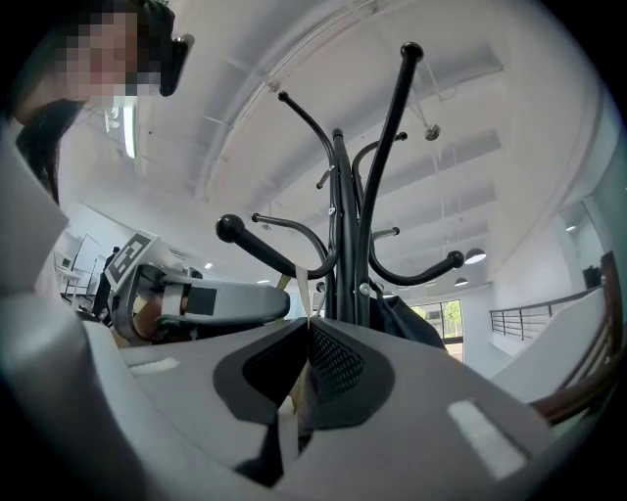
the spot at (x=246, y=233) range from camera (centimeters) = 10.6
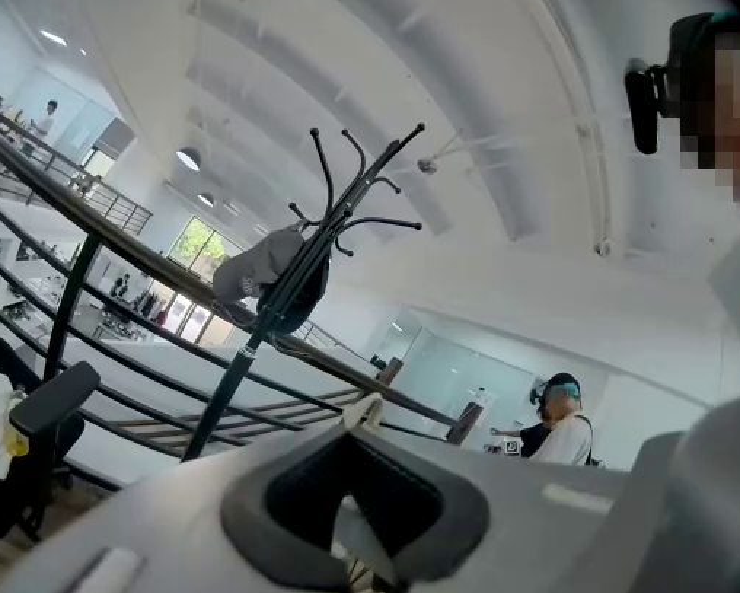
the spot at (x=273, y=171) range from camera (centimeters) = 400.6
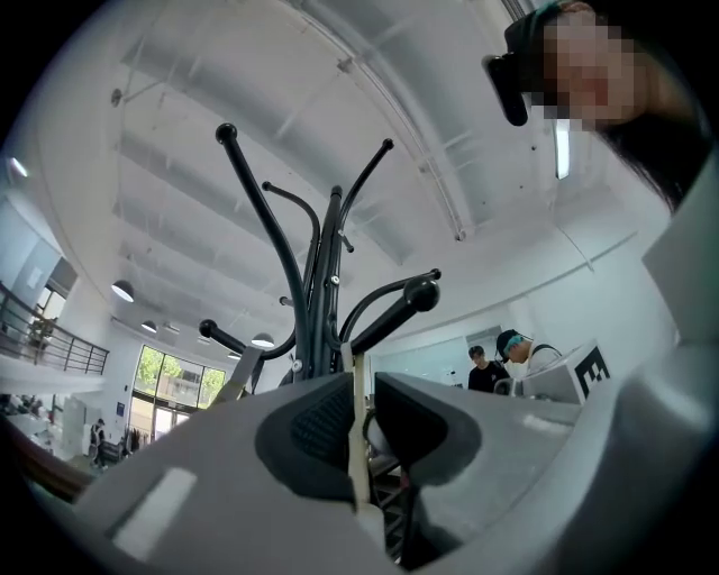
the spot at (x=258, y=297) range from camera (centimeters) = 364.1
